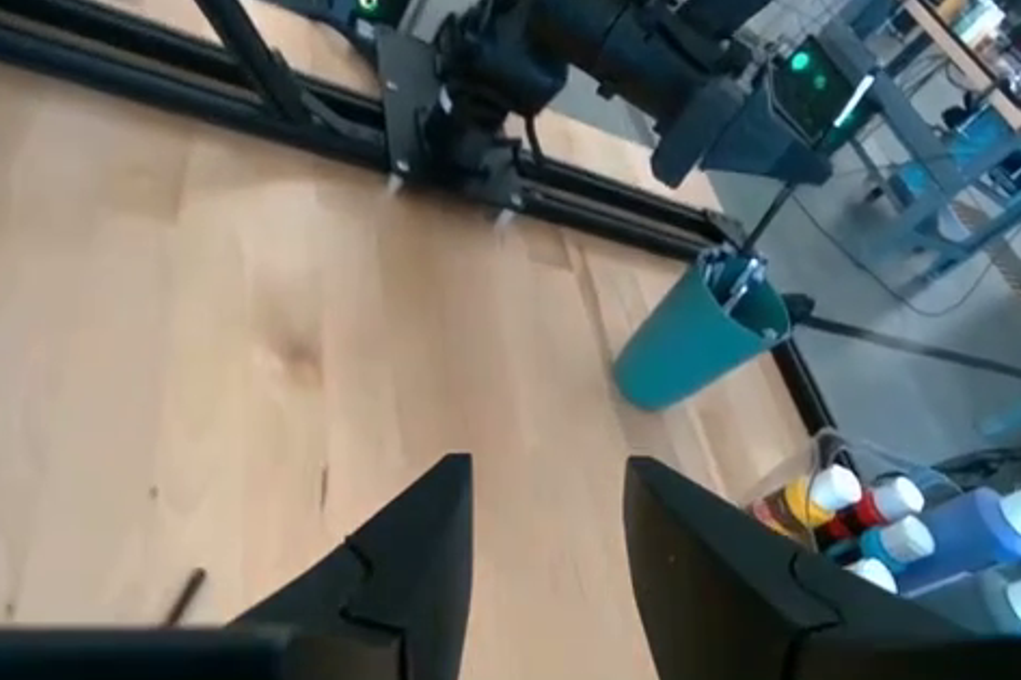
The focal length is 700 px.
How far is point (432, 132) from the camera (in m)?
0.583
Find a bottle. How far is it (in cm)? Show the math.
Position in the image: (890, 501)
Opposite edges: (813, 531), (917, 489)
Size in pixels = √((917 - 813)² + (531 - 489)²) = 112 px
Actual size ≈ 8.0 cm
Depth = focal length × actual size / size in pixels = 700 × 8.0 / 112 = 50.0 cm
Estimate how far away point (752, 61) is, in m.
0.430
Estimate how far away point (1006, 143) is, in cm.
289.8
